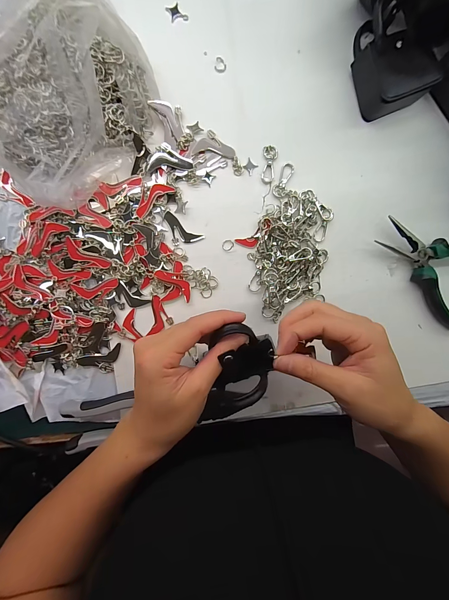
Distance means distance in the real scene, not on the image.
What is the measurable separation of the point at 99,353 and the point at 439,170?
45.5cm

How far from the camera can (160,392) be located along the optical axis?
19.5 cm

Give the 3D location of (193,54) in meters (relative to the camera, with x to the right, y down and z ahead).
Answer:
(-0.032, -0.260, 0.284)

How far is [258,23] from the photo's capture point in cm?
29.0

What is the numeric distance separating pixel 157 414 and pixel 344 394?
139 mm

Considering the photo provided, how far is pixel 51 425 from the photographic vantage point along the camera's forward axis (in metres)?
0.286

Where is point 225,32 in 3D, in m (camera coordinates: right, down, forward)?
(0.001, -0.285, 0.287)

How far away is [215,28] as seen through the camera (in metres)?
0.285

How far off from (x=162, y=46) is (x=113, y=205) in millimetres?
173

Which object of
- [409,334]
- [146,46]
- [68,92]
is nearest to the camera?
[68,92]

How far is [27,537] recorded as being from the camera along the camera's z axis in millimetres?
243

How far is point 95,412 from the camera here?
0.932 feet

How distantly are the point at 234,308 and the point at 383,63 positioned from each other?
0.967 feet

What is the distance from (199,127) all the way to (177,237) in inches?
4.66

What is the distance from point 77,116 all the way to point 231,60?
0.561ft

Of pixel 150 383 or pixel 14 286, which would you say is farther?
pixel 14 286

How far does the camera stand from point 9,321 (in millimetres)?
274

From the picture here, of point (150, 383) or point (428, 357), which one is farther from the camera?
point (428, 357)

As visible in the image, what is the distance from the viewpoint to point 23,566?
0.754 feet

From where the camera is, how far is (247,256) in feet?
0.994

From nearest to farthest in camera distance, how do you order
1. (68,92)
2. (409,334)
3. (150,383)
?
(150,383) → (68,92) → (409,334)

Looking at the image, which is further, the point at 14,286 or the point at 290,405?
the point at 290,405

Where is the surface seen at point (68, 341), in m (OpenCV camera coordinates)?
(-0.163, 0.043, 0.281)
